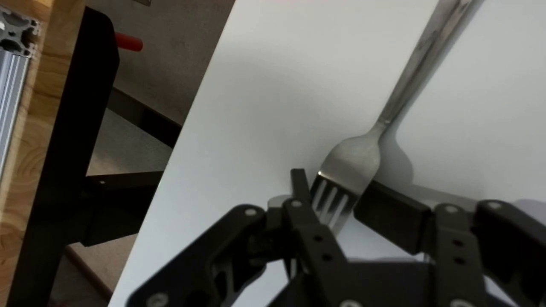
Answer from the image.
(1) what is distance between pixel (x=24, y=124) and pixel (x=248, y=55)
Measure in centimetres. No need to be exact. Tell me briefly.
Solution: Roughly 27 cm.
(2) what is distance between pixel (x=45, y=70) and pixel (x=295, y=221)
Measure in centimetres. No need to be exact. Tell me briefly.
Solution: Roughly 32 cm.
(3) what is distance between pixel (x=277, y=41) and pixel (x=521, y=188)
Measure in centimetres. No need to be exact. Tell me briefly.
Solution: Roughly 14 cm.
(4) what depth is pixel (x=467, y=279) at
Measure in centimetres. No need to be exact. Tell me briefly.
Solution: Maybe 8 cm.
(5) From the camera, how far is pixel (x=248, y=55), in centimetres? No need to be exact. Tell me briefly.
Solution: 19 cm from the camera.
